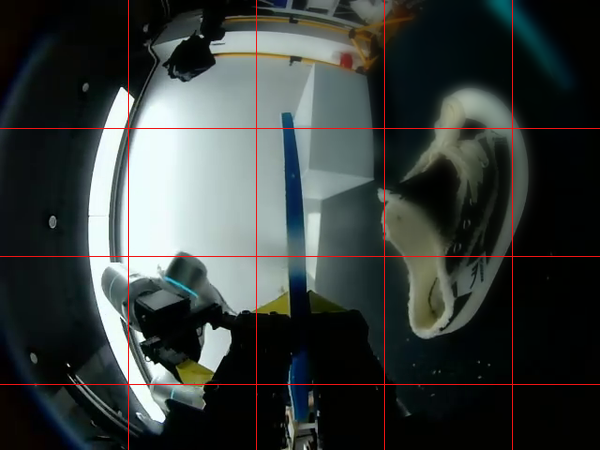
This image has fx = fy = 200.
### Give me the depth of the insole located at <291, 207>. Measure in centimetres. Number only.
9.3

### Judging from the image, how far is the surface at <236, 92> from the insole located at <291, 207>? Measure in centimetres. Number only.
200.2

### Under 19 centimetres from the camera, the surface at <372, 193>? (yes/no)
No

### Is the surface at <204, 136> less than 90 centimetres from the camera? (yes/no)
No

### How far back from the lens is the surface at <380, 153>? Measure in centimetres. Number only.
36.0

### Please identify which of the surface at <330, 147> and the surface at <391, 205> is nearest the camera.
surface at <391, 205>

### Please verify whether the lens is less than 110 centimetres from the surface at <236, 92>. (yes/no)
No

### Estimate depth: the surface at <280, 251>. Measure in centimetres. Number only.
159.2

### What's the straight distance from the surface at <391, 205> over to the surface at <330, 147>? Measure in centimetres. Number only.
23.5

